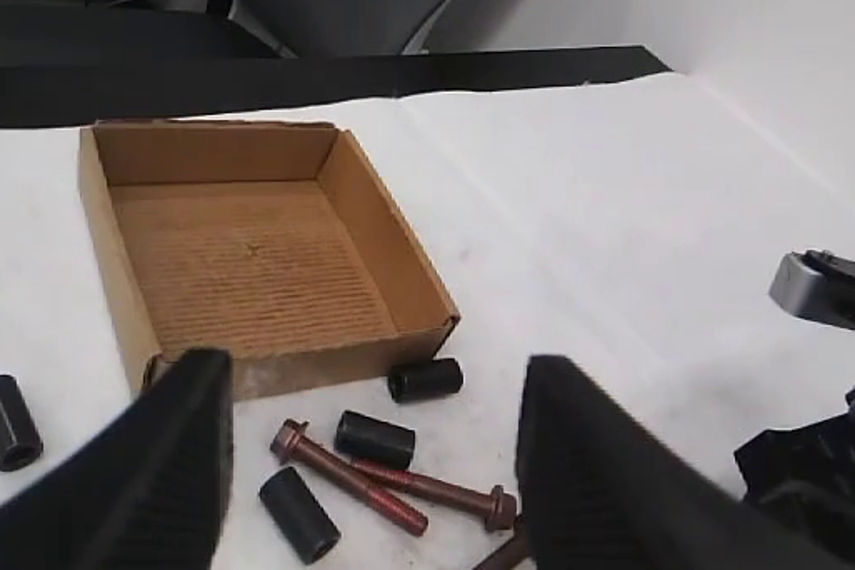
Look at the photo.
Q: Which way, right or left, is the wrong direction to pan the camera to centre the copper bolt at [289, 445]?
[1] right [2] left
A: 1
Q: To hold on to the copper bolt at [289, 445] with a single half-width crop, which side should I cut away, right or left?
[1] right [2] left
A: 1
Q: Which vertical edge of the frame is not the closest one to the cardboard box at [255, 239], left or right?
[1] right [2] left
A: 1
